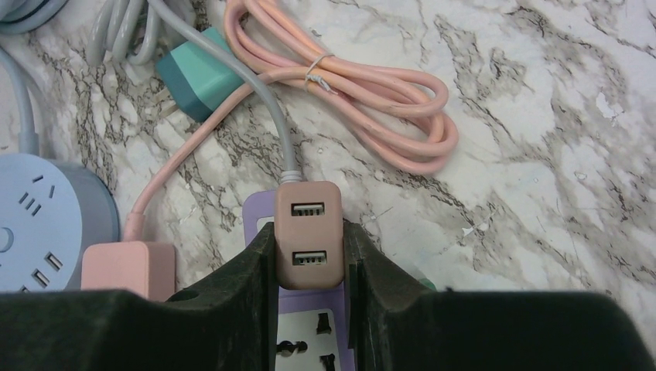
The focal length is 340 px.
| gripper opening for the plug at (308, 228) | 1.0 inches |
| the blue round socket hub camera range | 7.3 inches |
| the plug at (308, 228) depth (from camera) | 4.9 inches |
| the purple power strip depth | 6.3 inches |
